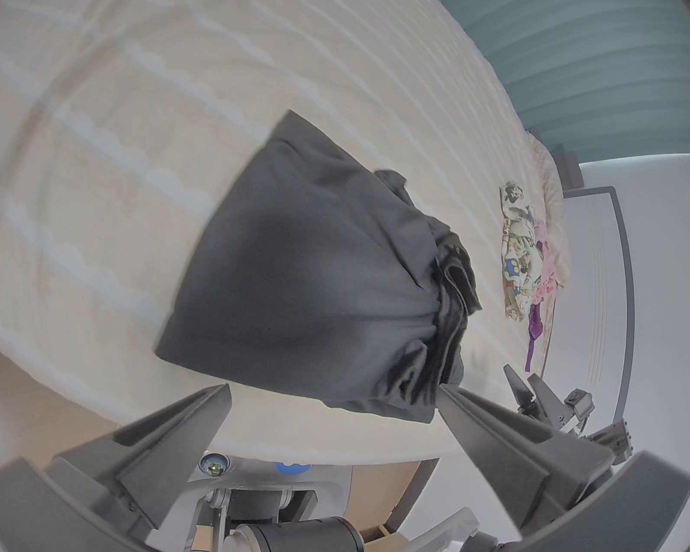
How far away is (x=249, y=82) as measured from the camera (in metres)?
0.14

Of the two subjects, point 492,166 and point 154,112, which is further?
point 492,166

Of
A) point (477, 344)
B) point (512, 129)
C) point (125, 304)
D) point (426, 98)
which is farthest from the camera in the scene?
point (512, 129)

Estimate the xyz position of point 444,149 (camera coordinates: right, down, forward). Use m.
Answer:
(0.158, -0.198, 0.311)

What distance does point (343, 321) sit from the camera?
0.561 ft

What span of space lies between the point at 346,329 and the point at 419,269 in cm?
9.5

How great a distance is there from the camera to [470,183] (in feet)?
1.17

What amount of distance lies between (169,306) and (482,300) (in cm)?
44.4

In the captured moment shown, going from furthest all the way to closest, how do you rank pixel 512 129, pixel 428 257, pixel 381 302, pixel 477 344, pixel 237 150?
1. pixel 512 129
2. pixel 477 344
3. pixel 428 257
4. pixel 381 302
5. pixel 237 150

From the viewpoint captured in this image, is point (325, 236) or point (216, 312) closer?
point (216, 312)

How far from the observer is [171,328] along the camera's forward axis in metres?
0.11

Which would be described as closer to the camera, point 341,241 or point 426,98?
point 341,241

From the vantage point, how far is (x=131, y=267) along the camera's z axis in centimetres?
10.3

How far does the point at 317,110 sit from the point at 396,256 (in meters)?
0.16

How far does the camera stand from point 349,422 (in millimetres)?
198

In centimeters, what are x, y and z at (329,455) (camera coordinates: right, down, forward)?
(-1.3, 18.2, 18.9)

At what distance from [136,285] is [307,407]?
0.16 meters

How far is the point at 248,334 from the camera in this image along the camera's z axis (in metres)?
0.13

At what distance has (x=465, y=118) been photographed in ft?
1.25

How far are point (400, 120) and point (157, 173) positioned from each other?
0.28 meters

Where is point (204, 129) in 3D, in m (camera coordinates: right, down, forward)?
(-0.100, -0.108, 0.127)

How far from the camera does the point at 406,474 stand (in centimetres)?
91.5

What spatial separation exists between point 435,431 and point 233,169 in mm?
418
